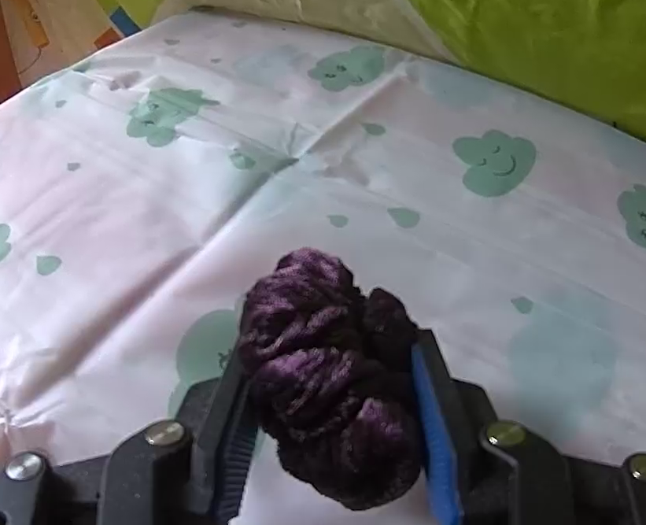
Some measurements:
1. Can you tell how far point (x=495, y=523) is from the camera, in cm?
6.7
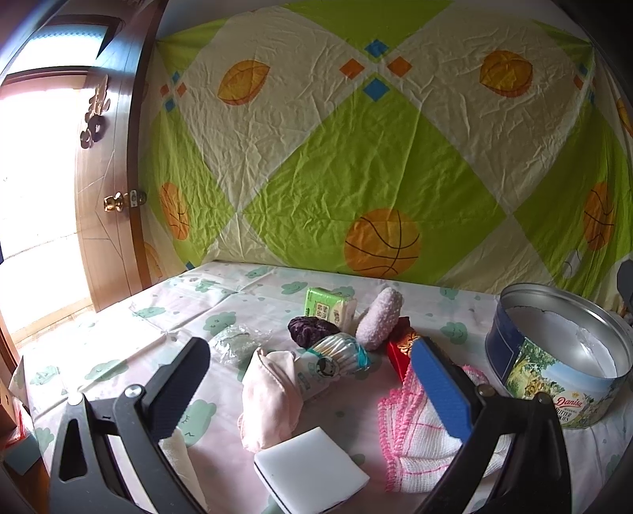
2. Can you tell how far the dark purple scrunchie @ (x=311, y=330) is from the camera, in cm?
26.7
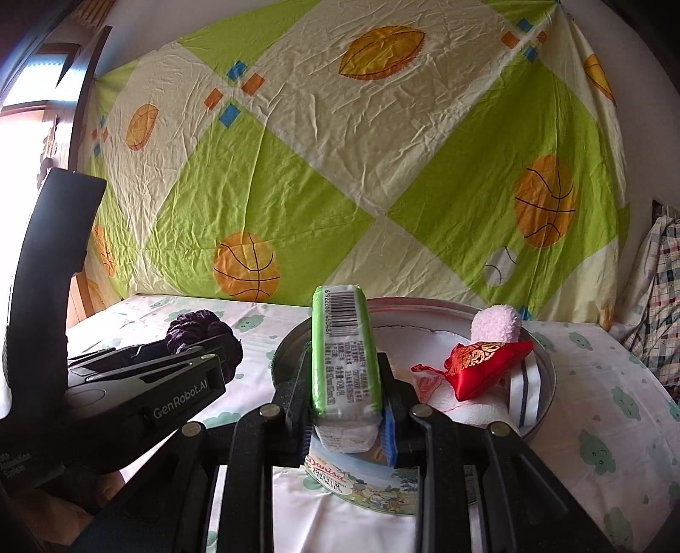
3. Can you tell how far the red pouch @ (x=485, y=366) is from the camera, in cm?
18.5
